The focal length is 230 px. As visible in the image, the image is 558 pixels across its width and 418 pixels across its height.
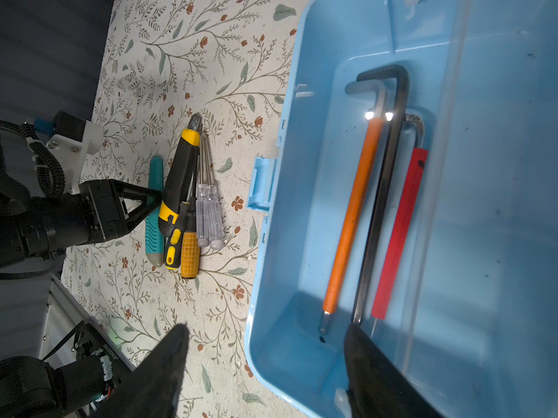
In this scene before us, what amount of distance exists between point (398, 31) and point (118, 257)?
479mm

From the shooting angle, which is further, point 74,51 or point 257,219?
point 74,51

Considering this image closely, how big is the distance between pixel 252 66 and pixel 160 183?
0.660 feet

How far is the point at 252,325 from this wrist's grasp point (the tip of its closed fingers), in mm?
85

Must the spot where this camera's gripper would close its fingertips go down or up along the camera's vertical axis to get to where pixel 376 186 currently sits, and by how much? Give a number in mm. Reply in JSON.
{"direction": "up", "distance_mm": 67}

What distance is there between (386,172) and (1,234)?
1.134 ft

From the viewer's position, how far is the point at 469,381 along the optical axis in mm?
168

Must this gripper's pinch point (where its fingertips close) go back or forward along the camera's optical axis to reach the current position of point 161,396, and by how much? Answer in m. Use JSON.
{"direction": "back", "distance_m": 0.023}

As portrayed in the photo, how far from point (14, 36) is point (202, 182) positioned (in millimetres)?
491

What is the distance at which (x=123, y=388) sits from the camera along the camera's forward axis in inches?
2.45

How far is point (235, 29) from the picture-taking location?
30.1cm

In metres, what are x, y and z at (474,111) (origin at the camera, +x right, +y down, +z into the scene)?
(0.141, -0.066, 0.176)

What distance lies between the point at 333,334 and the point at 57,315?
0.64 m

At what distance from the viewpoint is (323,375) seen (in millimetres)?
178

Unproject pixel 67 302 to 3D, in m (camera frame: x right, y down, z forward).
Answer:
(-0.461, 0.191, 0.488)

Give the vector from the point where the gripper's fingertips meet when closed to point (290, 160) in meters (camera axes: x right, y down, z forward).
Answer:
(0.015, -0.083, 0.083)

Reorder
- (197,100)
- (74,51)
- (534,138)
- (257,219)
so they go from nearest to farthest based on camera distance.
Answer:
(534,138)
(257,219)
(197,100)
(74,51)

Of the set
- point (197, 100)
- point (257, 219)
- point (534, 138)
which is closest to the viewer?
point (534, 138)

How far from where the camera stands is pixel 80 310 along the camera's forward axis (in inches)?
17.92

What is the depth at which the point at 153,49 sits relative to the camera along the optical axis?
15.44 inches

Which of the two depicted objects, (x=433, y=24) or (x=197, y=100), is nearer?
(x=433, y=24)

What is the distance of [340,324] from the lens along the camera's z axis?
20.9 cm

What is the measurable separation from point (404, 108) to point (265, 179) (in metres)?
0.12

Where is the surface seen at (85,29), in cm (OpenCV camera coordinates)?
(-43.4, -37.8, 49.4)

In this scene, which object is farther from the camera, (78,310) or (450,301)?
(78,310)

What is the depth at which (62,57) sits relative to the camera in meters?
0.47

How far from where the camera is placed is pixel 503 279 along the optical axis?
6.42 inches
